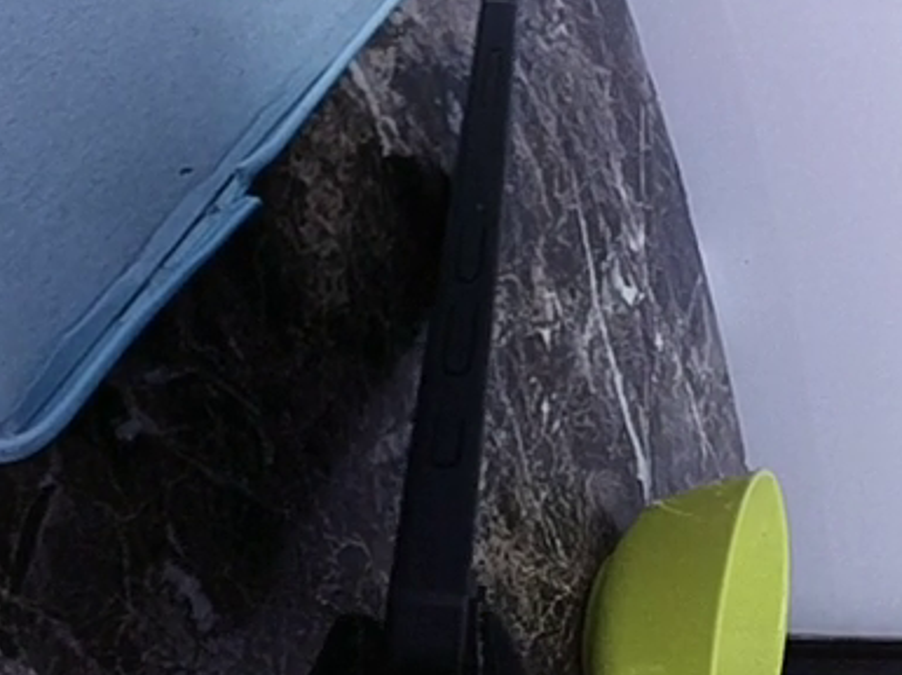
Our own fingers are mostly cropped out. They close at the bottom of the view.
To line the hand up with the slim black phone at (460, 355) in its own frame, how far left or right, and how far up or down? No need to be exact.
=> right 1 centimeter, then up 3 centimeters
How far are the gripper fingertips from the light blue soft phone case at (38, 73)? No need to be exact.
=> about 9 centimeters
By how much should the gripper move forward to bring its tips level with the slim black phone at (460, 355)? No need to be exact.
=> about 2 centimeters
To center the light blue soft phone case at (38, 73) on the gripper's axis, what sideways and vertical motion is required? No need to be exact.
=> left 5 centimeters, then up 6 centimeters
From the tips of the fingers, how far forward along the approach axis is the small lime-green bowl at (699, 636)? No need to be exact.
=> about 6 centimeters
